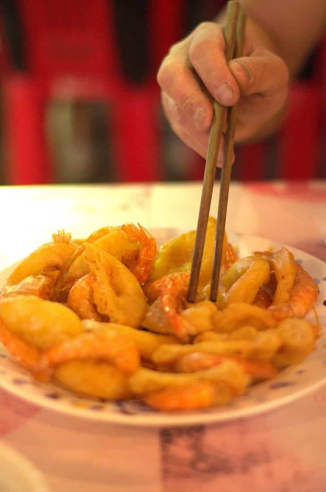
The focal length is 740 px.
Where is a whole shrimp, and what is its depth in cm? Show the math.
Position in the image: (216, 359)
Endpoints: (178, 360), (276, 370)
Apparent span = √((276 - 178)² + (370 - 360)²) = 99 px
Real span ≈ 6.2 cm
Distance = focal length · real span / apparent span = 740 · 6.2 / 99 = 46.3 cm
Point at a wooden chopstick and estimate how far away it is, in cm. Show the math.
Position in the image: (227, 171)
Endpoints: (213, 301), (241, 11)
Apparent span = √((241 - 213)² + (301 - 11)²) = 291 px
Real span ≈ 21.5 cm
Distance = focal length · real span / apparent span = 740 · 21.5 / 291 = 54.7 cm
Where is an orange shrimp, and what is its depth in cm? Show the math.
Position in the image: (95, 350)
Endpoints: (42, 354), (137, 349)
Apparent span = √((137 - 42)² + (354 - 349)²) = 95 px
Real span ≈ 5.8 cm
Distance = focal length · real span / apparent span = 740 · 5.8 / 95 = 45.2 cm
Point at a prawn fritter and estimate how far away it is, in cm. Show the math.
Position in the image: (179, 380)
Endpoints: (129, 382), (247, 375)
Apparent span = √((247 - 129)² + (382 - 375)²) = 118 px
Real span ≈ 7.1 cm
Distance = focal length · real span / apparent span = 740 · 7.1 / 118 = 44.5 cm
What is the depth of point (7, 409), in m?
0.48
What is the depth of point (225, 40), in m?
0.62
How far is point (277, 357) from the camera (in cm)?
47.7
